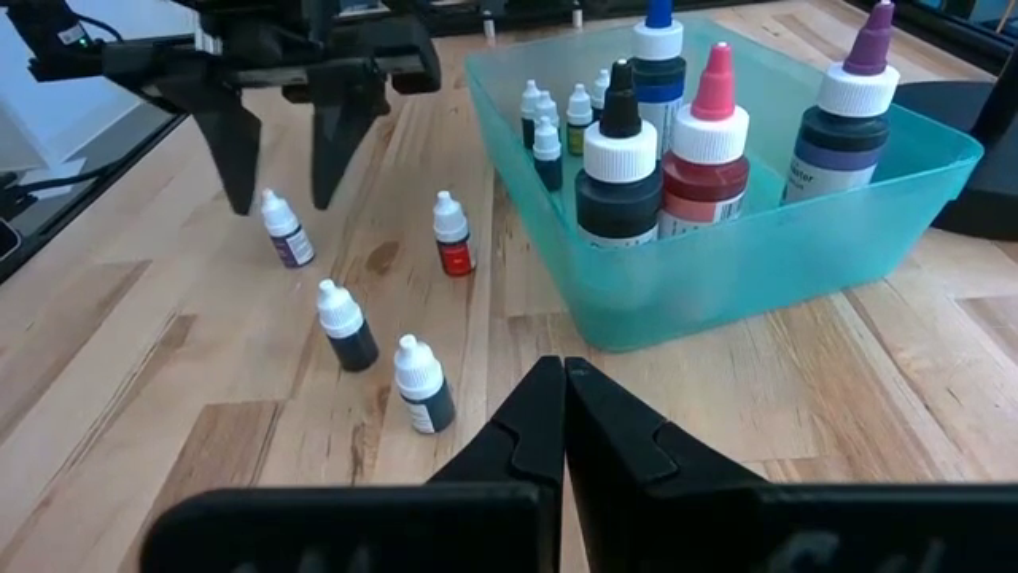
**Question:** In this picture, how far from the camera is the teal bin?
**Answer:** 208 millimetres.

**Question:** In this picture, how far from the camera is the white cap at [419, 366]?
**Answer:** 196 millimetres.

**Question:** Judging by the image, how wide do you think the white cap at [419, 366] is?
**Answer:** 18 millimetres.

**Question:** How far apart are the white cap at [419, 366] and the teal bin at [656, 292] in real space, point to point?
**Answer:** 98 millimetres.

